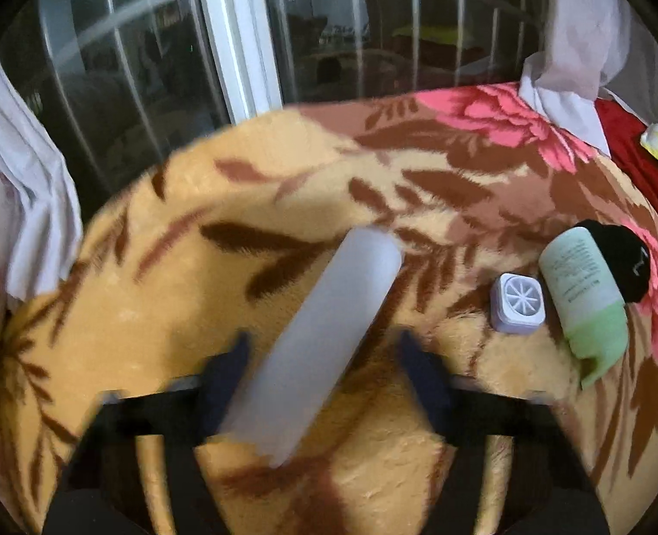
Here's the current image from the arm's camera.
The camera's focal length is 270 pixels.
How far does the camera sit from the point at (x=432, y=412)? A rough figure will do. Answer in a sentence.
The depth is 74mm.

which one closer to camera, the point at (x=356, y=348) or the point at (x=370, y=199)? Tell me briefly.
Going with the point at (x=356, y=348).

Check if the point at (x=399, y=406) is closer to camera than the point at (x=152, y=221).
yes

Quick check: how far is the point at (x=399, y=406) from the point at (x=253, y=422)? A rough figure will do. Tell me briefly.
Roughly 64mm.

